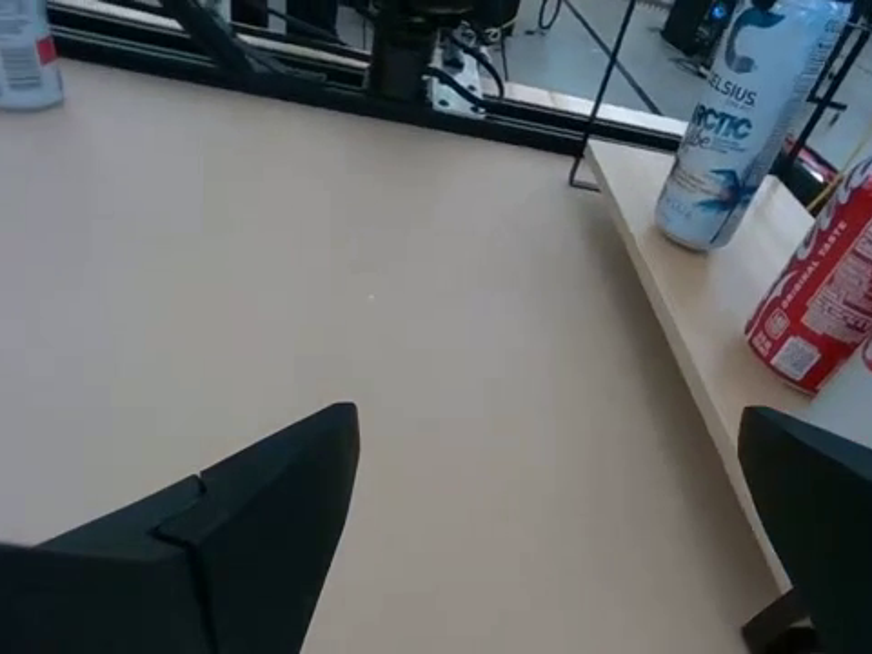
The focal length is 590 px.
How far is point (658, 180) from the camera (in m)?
0.48
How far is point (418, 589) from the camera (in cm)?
22.5
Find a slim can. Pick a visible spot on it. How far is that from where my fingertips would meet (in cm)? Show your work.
Where the fingertips would meet: at (555, 429), depth ~ 10.9 cm
Slim can: at (738, 126), depth ~ 33.7 cm
Forward = object depth - fingertip depth = 33.7 - 10.9 = 22.8 cm
Right of the fingertips ~ 12.8 cm
Down from the fingertips ~ -13.6 cm
Straight-line distance = sqrt(forward**2 + right**2 + down**2) = sqrt(22.8**2 + 12.8**2 + (-13.6)**2) = 29.5 cm
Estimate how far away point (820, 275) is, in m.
0.28
